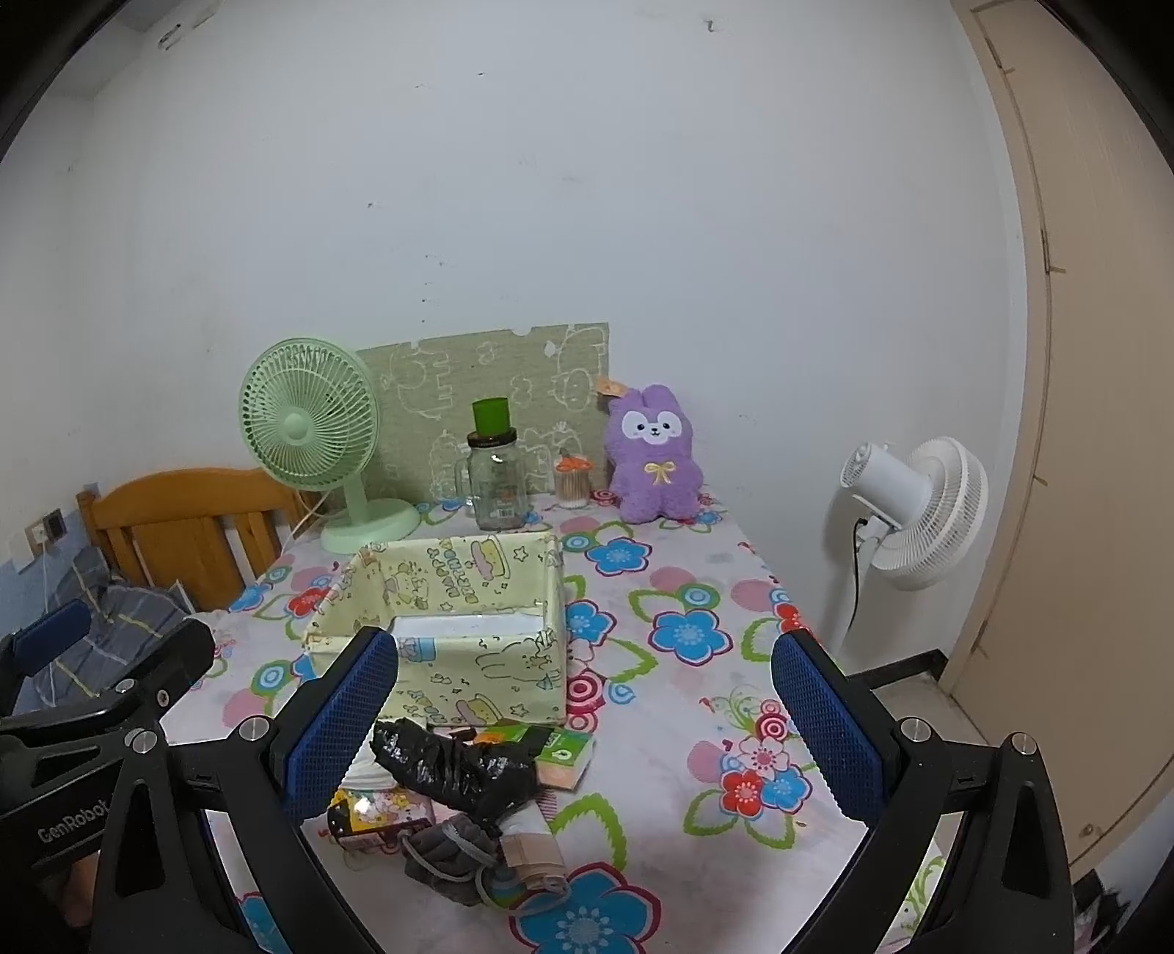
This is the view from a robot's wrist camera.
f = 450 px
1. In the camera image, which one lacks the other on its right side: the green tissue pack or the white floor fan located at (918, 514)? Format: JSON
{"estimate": "the white floor fan"}
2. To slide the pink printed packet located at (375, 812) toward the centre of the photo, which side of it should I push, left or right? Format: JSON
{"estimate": "left"}
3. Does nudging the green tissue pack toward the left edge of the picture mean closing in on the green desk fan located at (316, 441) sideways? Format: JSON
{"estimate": "yes"}
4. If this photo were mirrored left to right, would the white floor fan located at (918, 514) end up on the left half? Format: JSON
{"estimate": "yes"}
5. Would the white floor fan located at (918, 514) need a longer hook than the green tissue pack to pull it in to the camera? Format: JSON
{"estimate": "yes"}
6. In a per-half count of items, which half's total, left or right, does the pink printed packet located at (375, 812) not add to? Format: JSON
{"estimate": "right"}
